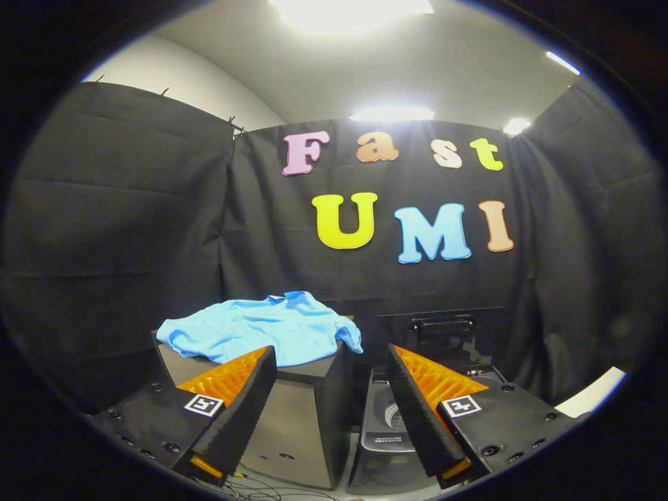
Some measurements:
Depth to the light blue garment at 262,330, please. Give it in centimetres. 37.5 centimetres.
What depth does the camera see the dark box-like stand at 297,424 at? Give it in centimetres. Approximately 26.0 centimetres.
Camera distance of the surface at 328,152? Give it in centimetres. 115.2 centimetres or so.
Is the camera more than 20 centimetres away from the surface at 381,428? yes
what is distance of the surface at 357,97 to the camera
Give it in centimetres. The depth is 220.9 centimetres.
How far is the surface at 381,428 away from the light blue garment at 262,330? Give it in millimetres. 363 millimetres or so.
